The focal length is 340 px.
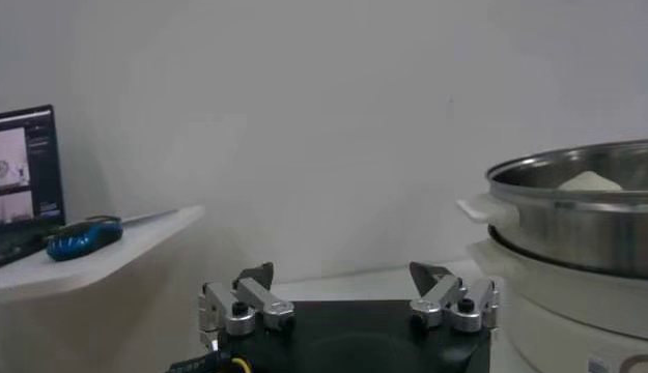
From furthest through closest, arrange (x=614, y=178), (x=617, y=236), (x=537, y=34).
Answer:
(x=537, y=34) → (x=614, y=178) → (x=617, y=236)

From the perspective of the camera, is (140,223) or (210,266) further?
(210,266)

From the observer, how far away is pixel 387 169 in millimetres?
694

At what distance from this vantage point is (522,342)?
38.6 centimetres

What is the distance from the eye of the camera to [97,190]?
2.506 ft

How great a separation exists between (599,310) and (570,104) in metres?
0.493

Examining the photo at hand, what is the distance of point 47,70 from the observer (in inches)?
29.05

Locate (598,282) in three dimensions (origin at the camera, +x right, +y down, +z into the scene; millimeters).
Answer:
(234, 82, 287)

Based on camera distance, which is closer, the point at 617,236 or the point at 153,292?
the point at 617,236

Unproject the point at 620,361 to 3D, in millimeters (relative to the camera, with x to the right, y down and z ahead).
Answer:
(254, 149, 288)

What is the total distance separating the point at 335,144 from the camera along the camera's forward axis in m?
0.697

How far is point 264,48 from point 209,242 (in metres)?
0.431

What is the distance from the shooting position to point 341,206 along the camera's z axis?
2.342 ft

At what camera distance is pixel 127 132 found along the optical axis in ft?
2.420

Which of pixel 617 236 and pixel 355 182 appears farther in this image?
pixel 355 182

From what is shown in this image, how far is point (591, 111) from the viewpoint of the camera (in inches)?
25.13

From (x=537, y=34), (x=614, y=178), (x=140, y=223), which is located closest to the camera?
(x=614, y=178)

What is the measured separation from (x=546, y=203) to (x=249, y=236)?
1.897ft

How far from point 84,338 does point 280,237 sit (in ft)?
1.873

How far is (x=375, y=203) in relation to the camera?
2.316 ft

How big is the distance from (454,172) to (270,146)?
1.244 feet

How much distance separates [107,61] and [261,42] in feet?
1.116

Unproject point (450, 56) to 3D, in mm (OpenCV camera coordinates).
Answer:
(242, -249, 650)
